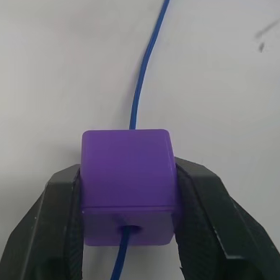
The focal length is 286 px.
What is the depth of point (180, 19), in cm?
14.5
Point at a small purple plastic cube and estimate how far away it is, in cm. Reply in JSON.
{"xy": [127, 188], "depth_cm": 8.0}
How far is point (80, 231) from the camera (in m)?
0.08
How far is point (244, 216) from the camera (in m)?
0.07
